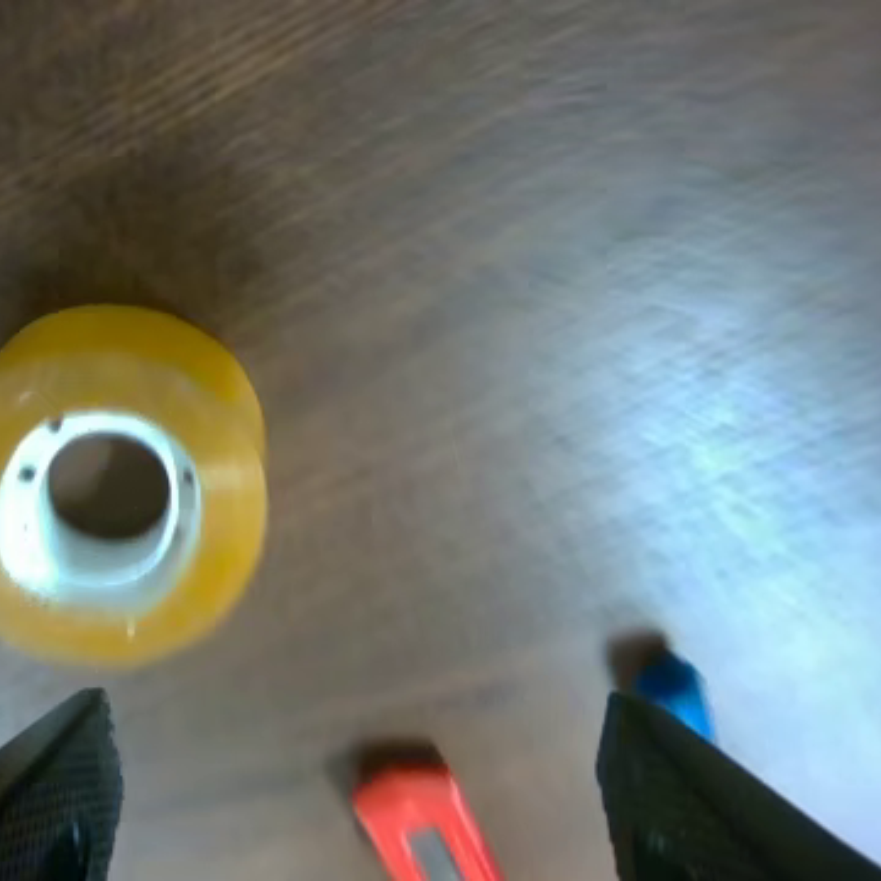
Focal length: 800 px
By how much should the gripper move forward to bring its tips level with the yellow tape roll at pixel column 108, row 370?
approx. 3.0 centimetres
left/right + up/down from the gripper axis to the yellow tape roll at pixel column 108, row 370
left 3.5 centimetres, up 3.4 centimetres
